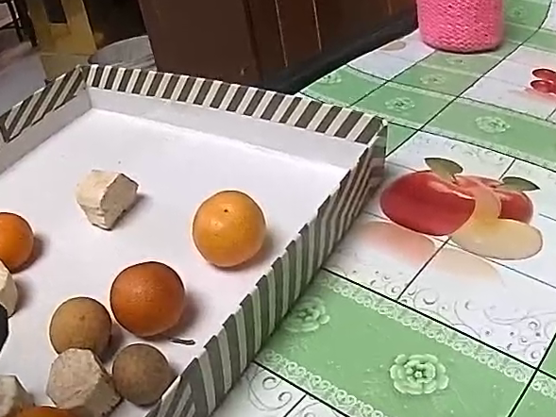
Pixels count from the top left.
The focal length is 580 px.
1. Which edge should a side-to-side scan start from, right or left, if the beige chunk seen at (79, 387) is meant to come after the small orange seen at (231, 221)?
right
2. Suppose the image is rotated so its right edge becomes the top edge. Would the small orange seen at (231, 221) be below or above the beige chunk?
above
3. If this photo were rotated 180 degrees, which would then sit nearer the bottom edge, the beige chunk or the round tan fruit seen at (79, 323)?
the round tan fruit
